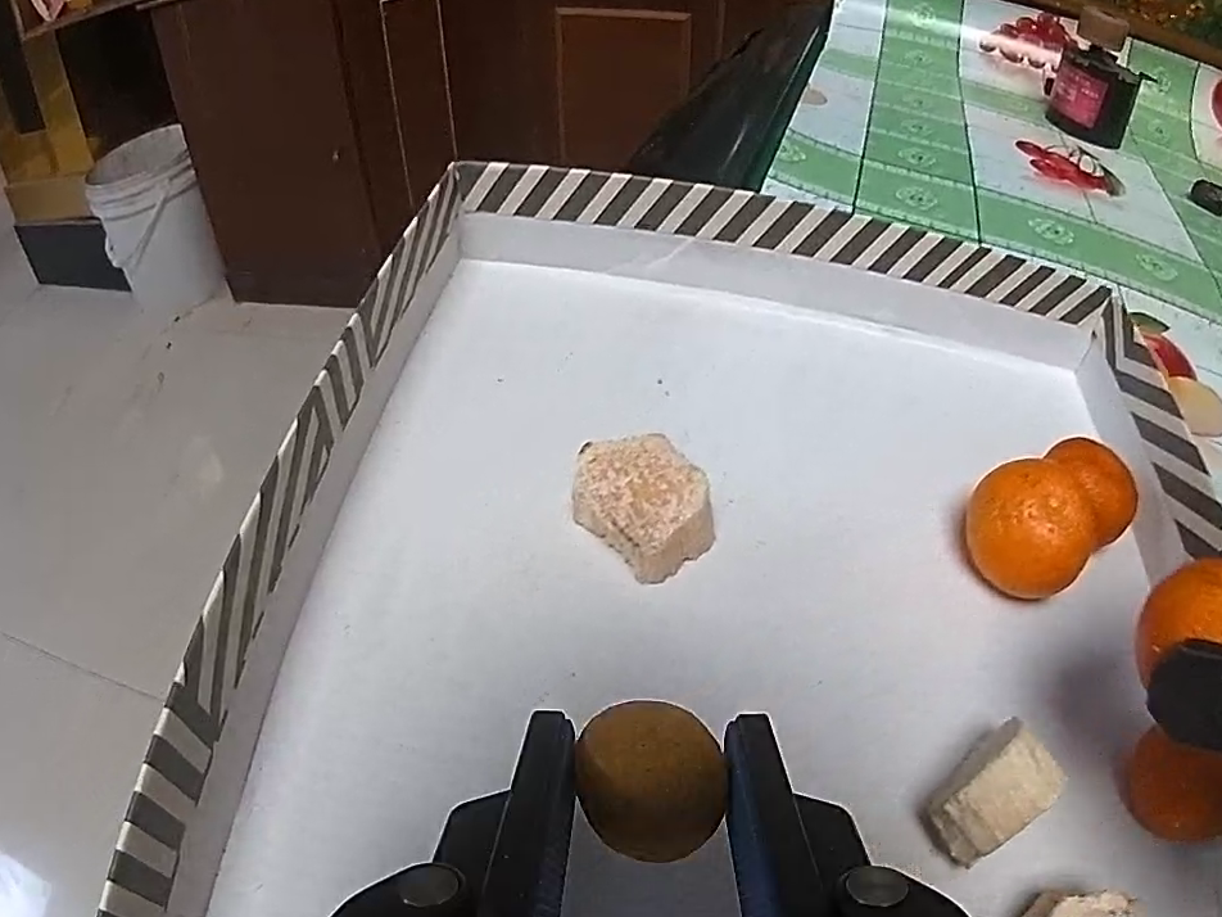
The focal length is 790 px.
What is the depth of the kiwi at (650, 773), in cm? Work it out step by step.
Physical span ≈ 2.4 cm
Edges: (650, 701), (650, 861)
Span in pixels = 861 − 701 = 160 px
Distance from the camera = focal length × physical span / span in pixels = 790 × 2.4 / 160 = 11.8 cm
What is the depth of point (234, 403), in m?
1.314
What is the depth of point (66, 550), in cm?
110.3
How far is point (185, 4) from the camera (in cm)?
94.4
